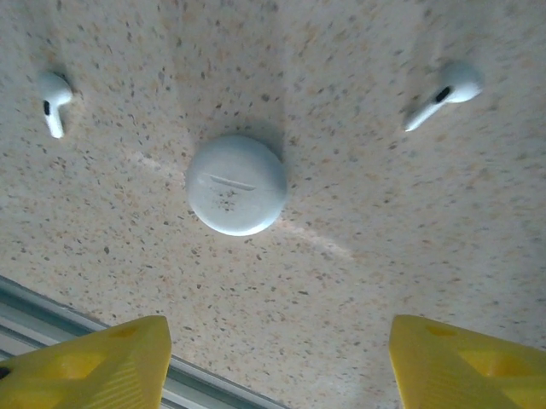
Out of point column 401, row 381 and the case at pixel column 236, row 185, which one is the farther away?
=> The case at pixel column 236, row 185.
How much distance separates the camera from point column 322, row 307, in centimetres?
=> Approximately 19.7 cm.
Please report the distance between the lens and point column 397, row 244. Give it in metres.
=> Approximately 0.173 m.
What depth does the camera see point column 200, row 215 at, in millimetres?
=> Approximately 163 mm.
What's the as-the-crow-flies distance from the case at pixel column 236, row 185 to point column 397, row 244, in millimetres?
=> Approximately 88 mm.
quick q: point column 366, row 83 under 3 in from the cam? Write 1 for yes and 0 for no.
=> 0
